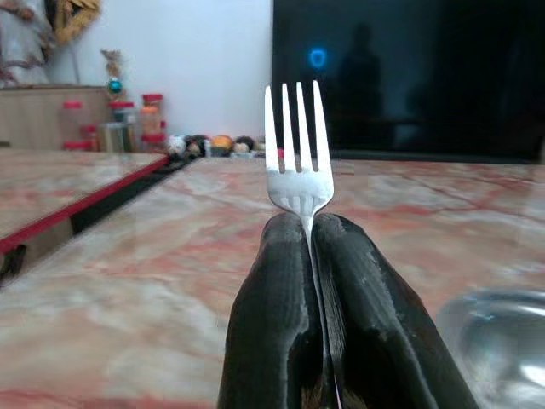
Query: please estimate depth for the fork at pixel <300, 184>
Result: 0.117m
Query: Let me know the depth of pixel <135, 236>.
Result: 0.446m
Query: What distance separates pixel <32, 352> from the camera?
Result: 0.257m
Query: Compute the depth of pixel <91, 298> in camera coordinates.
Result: 0.319m
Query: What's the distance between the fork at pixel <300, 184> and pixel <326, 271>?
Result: 0.048m
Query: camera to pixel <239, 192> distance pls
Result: 0.614m
